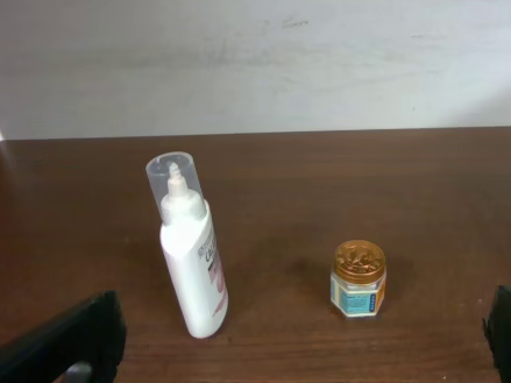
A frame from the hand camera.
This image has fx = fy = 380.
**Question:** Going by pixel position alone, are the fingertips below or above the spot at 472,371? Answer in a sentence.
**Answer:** In the picture, the fingertips are above the spot at 472,371.

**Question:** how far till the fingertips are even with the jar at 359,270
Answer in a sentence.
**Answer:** Along the tool axis, the jar at 359,270 sits beyond the tool tip by 149 mm.

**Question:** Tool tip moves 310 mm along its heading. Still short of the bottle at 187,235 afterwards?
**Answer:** no

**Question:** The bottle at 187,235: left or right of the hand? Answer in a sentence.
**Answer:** For alignment with the bottle at 187,235, the direction of travel is left.

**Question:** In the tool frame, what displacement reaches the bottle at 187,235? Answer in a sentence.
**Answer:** Using the gripper's own axes, the move from the fingertips to the bottle at 187,235 is 77 mm left, 68 mm down and 127 mm forward.

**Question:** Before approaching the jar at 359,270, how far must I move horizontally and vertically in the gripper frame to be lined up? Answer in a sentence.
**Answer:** The alignment correction needed for the jar at 359,270 in the gripper's frame is 36 mm right and 115 mm down.

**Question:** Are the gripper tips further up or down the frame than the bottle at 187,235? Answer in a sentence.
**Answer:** The gripper tips are further down in the frame.

